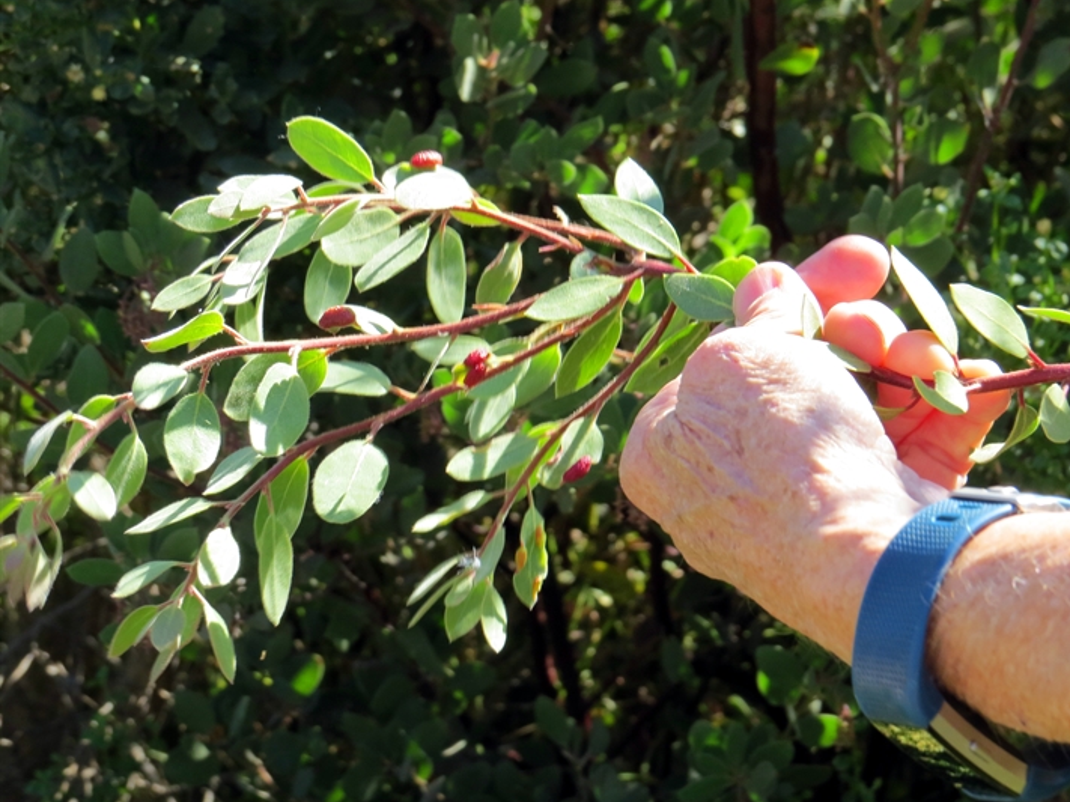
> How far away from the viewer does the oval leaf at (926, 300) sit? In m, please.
0.491
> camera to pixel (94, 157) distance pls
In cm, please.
70.8
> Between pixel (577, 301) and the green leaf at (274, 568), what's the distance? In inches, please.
4.1
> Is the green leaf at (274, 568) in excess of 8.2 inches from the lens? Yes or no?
Yes
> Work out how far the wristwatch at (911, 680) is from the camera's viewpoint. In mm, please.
440
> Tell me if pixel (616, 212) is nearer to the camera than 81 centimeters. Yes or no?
Yes
